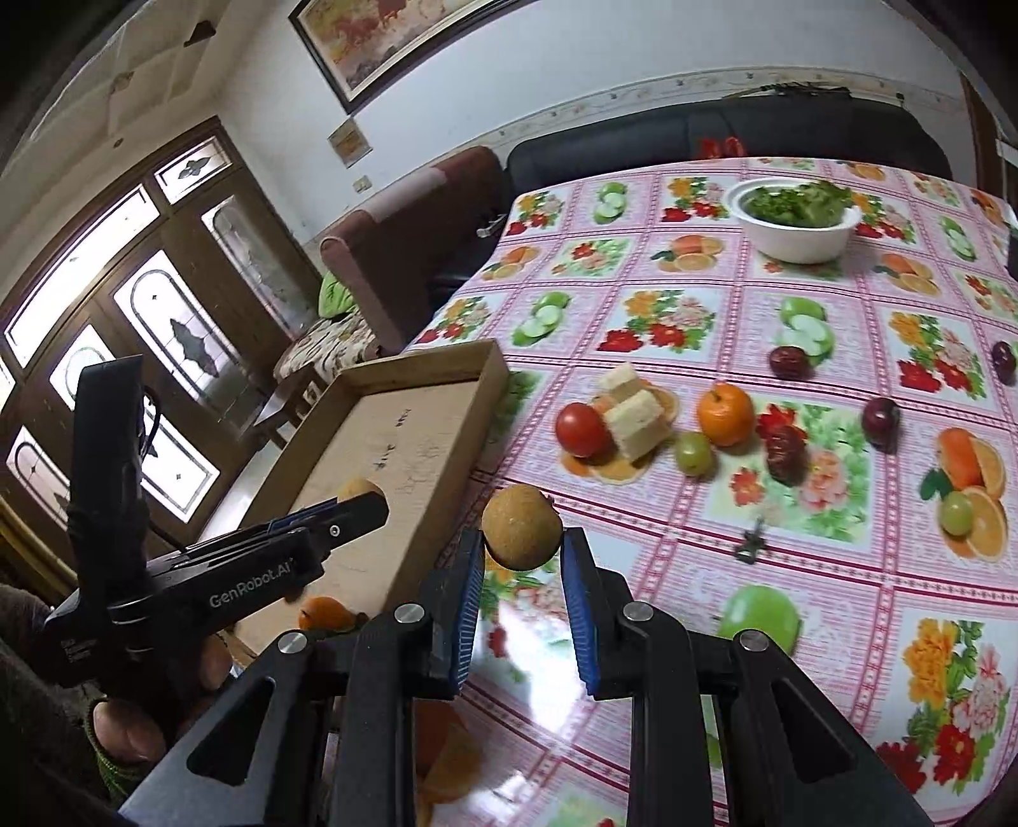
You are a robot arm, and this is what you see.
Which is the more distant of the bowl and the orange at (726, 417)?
the bowl
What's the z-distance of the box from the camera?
0.35m
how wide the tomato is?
0.03m
